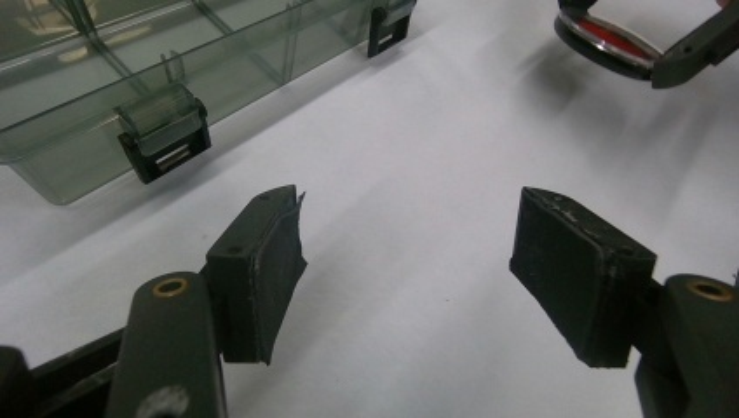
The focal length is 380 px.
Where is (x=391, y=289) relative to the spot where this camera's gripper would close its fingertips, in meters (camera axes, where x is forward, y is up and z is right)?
(0.031, -0.028, -0.002)

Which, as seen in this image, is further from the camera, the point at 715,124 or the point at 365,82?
the point at 715,124

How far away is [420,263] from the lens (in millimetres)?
150

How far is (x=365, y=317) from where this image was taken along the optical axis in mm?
135

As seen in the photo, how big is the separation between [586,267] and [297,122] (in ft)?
0.420

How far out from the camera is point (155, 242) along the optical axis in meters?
0.127

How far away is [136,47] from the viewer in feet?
0.515

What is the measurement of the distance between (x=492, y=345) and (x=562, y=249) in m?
0.081

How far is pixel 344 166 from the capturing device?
0.527ft

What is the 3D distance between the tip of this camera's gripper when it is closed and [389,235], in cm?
4.2

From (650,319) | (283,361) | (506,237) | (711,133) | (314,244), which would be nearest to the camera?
(650,319)

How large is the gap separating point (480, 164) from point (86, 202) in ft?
0.524

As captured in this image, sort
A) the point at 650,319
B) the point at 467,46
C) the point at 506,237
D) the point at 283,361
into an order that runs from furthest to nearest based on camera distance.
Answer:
the point at 467,46
the point at 506,237
the point at 283,361
the point at 650,319

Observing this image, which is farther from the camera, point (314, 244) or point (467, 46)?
point (467, 46)

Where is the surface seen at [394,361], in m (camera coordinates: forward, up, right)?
(0.132, -0.053, 0.009)

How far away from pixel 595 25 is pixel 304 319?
0.209m

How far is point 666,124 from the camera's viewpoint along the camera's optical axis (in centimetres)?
24.0

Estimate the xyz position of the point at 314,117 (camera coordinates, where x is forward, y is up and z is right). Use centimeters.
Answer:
(16.8, 4.1, -2.4)

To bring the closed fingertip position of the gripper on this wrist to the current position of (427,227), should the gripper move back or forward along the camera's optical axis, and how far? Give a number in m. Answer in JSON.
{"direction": "forward", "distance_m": 0.047}

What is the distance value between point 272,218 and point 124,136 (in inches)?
2.46

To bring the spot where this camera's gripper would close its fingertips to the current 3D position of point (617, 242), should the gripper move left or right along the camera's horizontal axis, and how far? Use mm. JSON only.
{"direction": "right", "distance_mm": 35}

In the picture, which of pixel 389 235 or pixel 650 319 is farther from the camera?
pixel 389 235

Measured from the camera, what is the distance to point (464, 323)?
0.145 meters

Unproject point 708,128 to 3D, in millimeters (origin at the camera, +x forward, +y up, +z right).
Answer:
(251, 55, 227)

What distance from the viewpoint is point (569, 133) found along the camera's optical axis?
21.0 centimetres

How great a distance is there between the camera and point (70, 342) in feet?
0.356
